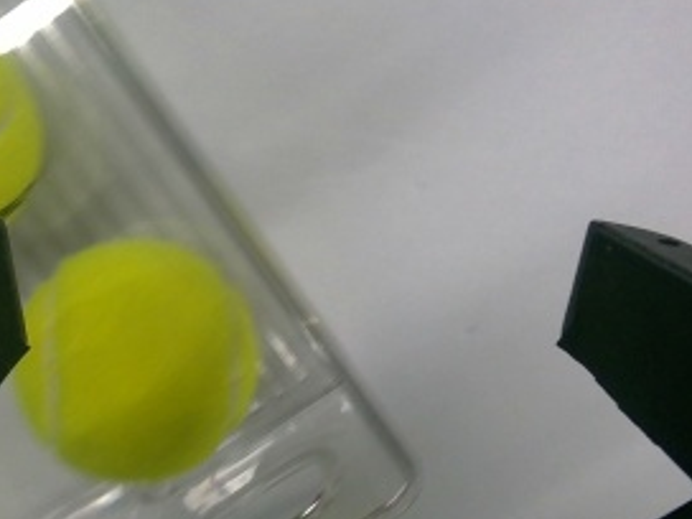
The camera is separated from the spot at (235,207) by 18.4 cm.
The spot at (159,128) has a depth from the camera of 17.5 cm.
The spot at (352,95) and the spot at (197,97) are 5.1 cm apart.
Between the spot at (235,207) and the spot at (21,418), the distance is 10.8 cm.
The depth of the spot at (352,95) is 18.6 cm.
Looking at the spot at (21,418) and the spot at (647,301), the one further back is the spot at (21,418).
